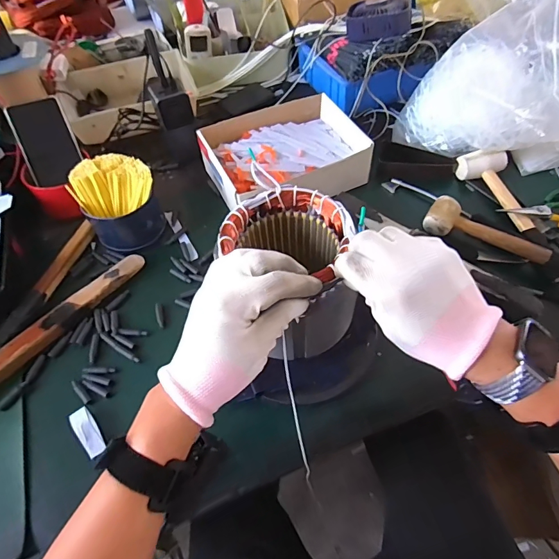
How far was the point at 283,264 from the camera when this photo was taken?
333mm

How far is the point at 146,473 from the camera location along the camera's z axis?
29.6 cm

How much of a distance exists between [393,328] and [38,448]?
41.6 cm

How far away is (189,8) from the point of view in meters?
0.76

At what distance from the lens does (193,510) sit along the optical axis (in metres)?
0.42

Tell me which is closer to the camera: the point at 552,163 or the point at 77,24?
the point at 552,163

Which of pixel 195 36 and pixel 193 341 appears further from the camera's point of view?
pixel 195 36

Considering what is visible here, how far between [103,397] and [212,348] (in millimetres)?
263

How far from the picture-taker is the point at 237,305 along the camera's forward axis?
300 millimetres

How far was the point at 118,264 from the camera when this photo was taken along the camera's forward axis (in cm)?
58.0

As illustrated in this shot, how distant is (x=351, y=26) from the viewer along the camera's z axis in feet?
2.39

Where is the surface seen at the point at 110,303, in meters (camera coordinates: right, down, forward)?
(-0.231, 0.033, 0.566)

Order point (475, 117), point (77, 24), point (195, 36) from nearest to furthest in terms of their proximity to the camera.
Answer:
point (475, 117)
point (195, 36)
point (77, 24)

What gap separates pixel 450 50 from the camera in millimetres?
646

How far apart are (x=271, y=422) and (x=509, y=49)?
23.69 inches

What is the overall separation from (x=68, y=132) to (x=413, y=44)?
621mm

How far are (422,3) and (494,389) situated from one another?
94.1 centimetres

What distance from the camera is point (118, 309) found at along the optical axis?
0.56 metres

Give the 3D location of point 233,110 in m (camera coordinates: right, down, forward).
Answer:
(-0.099, -0.374, 0.870)

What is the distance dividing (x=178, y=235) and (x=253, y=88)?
41.7 cm

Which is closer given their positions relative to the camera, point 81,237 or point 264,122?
point 81,237

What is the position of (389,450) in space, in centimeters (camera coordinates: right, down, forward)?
(24.0, 36.8, 84.1)

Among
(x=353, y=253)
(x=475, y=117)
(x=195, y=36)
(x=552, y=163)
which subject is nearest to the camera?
(x=353, y=253)
